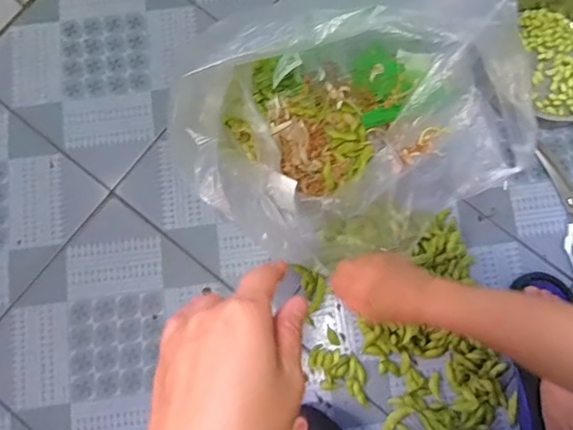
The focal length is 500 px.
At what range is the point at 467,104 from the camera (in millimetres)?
659

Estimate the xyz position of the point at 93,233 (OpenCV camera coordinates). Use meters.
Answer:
(-0.272, 0.025, 0.737)

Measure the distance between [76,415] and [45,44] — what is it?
0.539 metres

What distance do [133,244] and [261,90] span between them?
11.25 inches

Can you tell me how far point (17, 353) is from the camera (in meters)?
0.716

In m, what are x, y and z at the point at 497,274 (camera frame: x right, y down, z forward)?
(0.299, 0.084, 0.684)

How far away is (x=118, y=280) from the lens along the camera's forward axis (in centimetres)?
72.3

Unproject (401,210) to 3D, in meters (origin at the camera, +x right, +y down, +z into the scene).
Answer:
(0.158, -0.007, 0.660)

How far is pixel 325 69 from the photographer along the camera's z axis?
27.50 inches

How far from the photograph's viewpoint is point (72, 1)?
2.579 ft

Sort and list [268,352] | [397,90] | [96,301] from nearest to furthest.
[268,352]
[397,90]
[96,301]

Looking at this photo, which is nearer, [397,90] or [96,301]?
[397,90]

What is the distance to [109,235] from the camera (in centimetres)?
73.5

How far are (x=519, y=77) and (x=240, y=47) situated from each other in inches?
13.66

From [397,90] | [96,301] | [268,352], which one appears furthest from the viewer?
[96,301]

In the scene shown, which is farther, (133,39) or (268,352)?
(133,39)

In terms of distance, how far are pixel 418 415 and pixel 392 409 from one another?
0.035 meters

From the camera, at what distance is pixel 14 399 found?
0.707 metres

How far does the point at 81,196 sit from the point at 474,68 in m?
0.583

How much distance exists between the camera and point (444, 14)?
54.8 cm

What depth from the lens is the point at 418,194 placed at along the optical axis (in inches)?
25.67

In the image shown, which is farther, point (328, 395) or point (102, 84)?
point (102, 84)

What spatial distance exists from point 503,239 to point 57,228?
0.635 metres
